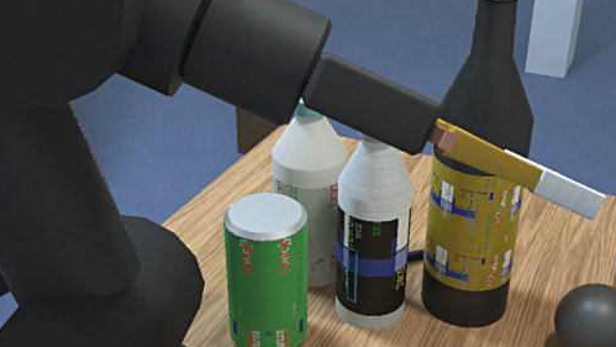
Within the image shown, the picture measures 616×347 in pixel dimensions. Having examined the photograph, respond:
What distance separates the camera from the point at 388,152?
575 millimetres

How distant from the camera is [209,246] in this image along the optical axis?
2.446 ft

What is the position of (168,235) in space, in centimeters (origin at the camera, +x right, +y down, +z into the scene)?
(-9.8, 4.3, 51.5)

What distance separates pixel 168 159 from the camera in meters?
2.38

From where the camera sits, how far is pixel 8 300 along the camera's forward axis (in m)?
1.77

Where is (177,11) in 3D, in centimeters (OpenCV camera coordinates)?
(-5.9, -7.3, 32.2)

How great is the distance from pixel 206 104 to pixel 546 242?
2139 millimetres

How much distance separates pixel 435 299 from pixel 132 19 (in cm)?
42.2

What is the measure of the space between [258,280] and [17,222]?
0.20 metres

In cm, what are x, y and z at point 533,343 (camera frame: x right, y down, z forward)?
(18.9, 14.2, 62.7)

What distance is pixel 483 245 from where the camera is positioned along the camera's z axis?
0.60 meters

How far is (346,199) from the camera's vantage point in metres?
0.59

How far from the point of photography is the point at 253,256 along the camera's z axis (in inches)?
21.94

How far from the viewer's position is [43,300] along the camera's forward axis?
1.443 ft

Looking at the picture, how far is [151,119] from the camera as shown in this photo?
2654 mm
